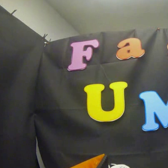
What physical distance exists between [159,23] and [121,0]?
2.909 feet

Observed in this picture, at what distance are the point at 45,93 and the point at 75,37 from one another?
26.87 inches

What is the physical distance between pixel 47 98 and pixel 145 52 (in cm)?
92.1

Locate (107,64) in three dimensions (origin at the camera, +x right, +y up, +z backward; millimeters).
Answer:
(181, 181, -1103)

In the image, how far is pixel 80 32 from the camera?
118.07 inches

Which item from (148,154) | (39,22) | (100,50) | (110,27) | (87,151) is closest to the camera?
(148,154)

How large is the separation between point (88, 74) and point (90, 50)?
10.83 inches

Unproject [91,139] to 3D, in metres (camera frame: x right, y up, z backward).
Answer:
(0.028, -0.445, -0.914)

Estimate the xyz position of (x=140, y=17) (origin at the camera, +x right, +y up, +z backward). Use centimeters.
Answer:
(88.9, 146.4, -215.2)

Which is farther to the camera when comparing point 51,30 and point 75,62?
point 51,30

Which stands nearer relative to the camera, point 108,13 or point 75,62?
point 75,62

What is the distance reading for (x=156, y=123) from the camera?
30.15 inches

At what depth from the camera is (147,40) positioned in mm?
1043

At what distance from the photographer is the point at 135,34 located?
1.132 meters

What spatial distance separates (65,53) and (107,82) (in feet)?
1.833

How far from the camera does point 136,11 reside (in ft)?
6.691

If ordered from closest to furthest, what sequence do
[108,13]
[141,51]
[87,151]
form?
[87,151] → [141,51] → [108,13]

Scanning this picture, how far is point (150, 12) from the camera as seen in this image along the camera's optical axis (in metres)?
1.958

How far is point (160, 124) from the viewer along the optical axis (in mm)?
753

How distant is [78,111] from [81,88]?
0.206 metres

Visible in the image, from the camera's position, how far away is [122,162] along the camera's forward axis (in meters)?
0.759

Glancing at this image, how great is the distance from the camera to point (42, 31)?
6.772 ft

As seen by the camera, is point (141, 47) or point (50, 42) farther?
point (50, 42)
